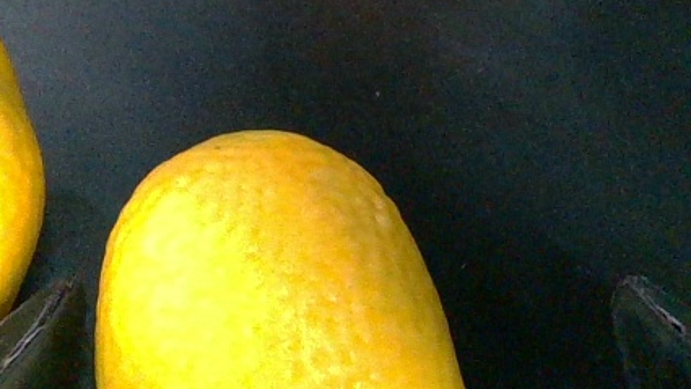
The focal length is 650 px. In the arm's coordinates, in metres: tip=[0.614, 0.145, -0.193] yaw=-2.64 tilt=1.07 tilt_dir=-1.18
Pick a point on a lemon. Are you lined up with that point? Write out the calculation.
Lemon: pixel (283, 340)
Going straight down, the gripper lands at: (341, 299)
Offset right in the picture ≈ -0.013 m
Offset up in the picture ≈ -0.013 m
Picture right, in the arm's axes = (cos(yaw), sin(yaw)) = (cos(-2.64), sin(-2.64)) = (-0.877, -0.481)
Picture up, in the arm's axes = (-sin(yaw), cos(yaw)) = (0.481, -0.877)
Move = offset right × picture right + offset up × picture up = -0.013 × (-0.877, -0.481) + (-0.013) × (0.481, -0.877) = (0.005, 0.018) m
Target = tip + move = (0.614, 0.145) + (0.005, 0.018) = (0.619, 0.163) m
Distance to move = √(0.005² + 0.018²) = 0.019 m
Lined up (within 0.02 m)? 0.019 < 0.02, so yes
